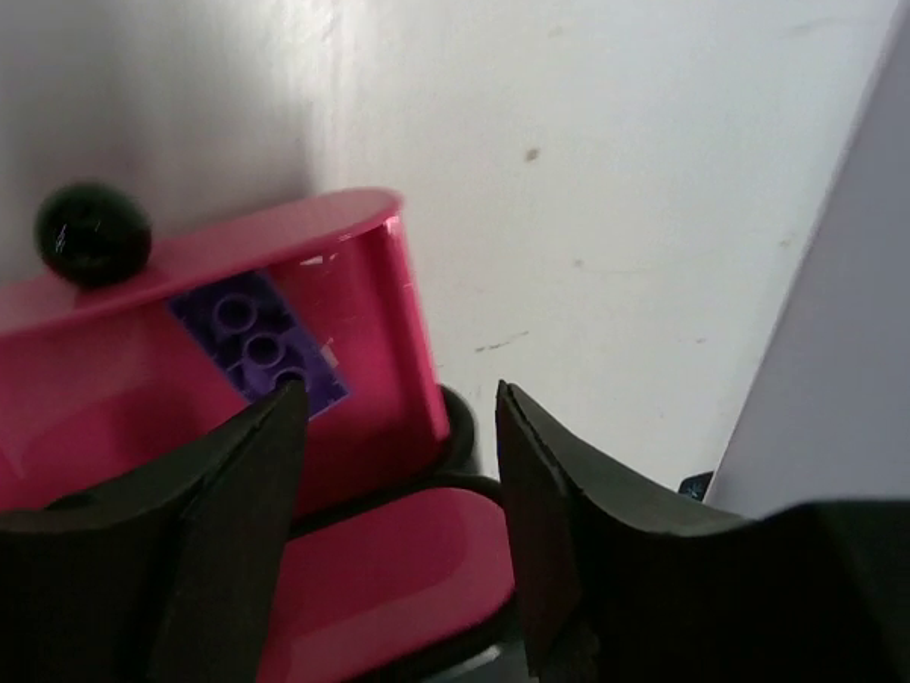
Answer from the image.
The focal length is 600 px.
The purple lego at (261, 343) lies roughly 6.9 centimetres from the fingertips.
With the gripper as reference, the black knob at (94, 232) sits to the left.
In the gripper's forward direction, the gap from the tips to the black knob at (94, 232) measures 4.1 centimetres.
